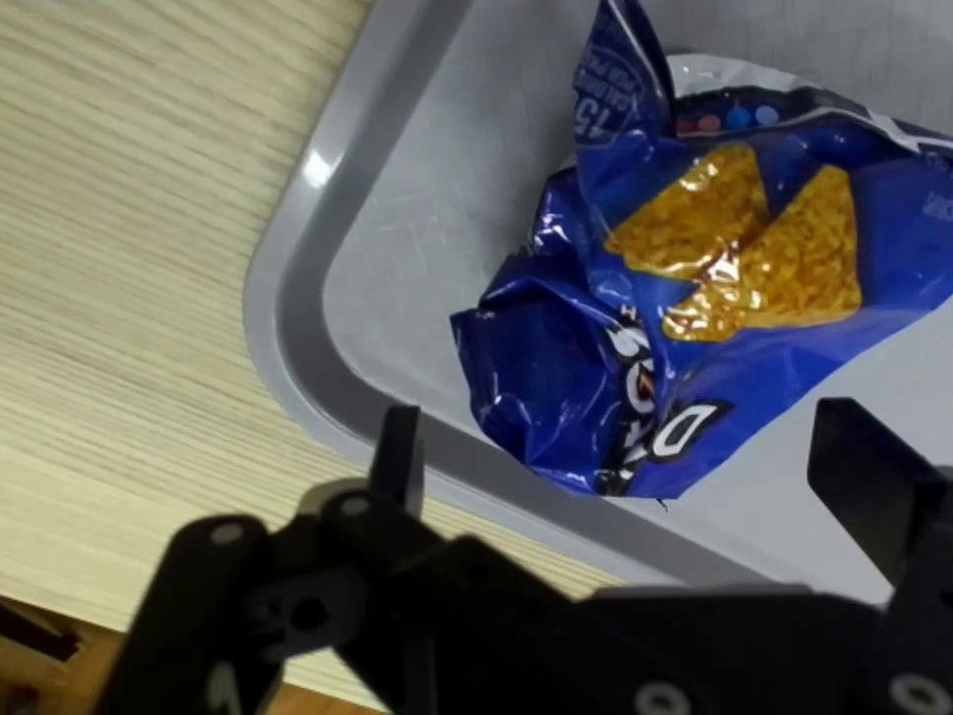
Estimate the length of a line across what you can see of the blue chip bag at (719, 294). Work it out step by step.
True size ≈ 12.0 cm
Endpoints: (625, 495), (818, 87)
Apparent size = √((818 − 625)² + (495 − 87)²) = 451 px
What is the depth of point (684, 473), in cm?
22.6
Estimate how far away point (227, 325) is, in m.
0.24
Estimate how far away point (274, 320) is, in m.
0.22
